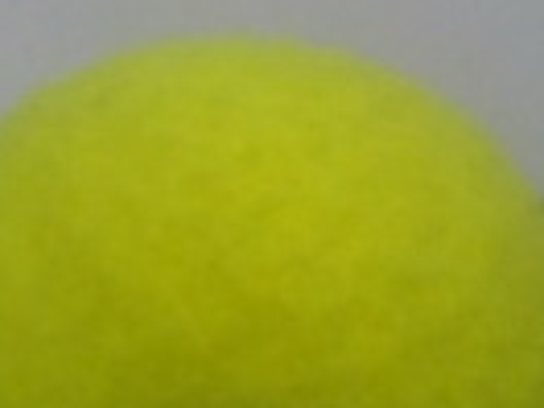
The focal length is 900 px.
[request] From where this photo was taken, how far away is pixel column 410, row 377?
[reply] 6.3 centimeters
[request] From where this photo was taken, how far away is pixel column 352, row 335?
[reply] 6.2 centimeters
[request] From where this photo was taken, how far away is the tennis ball at column 241, row 364?
[reply] 6.1 centimeters
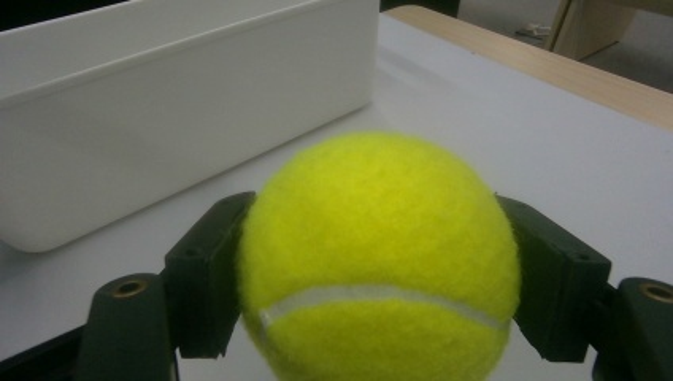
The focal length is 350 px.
[request] From where this photo was taken, how far away is the ball at column 378, row 262?
[reply] 6.3 centimeters
[request] From where this photo was taken, how far away is pixel column 78, row 76?
[reply] 15.9 centimeters
[request] From where this photo was taken, how far away is pixel column 311, row 256?
[reply] 6.6 centimeters
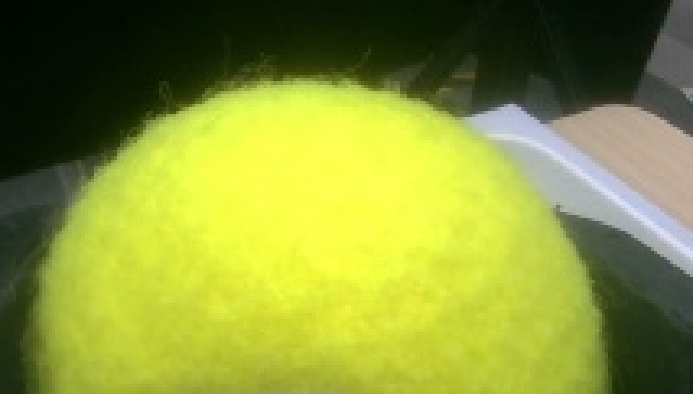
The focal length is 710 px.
[request] From where this photo was taken, how far away is the ball at column 317, row 350?
[reply] 6.3 centimeters
[request] From where this photo was taken, how far away is pixel column 24, row 128?
[reply] 108.5 centimeters
[request] From where this photo was taken, how far away is pixel column 76, row 131?
[reply] 113.9 centimeters
